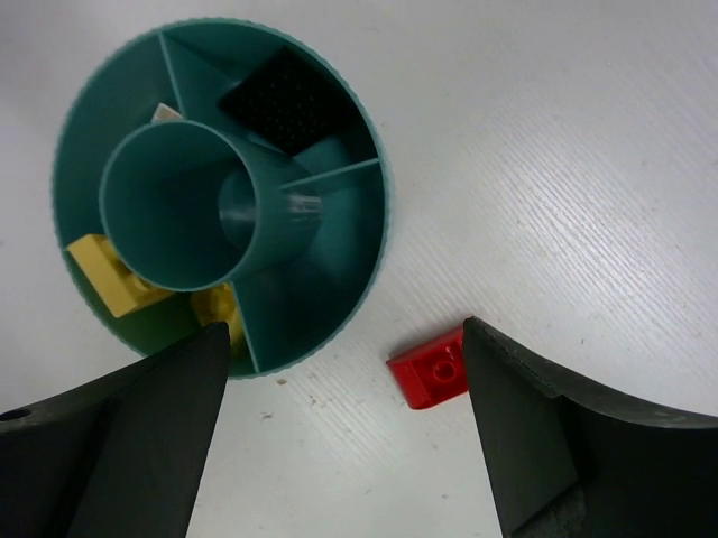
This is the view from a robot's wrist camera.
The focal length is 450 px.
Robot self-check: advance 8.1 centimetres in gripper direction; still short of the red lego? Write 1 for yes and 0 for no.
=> 0
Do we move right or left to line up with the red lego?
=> right
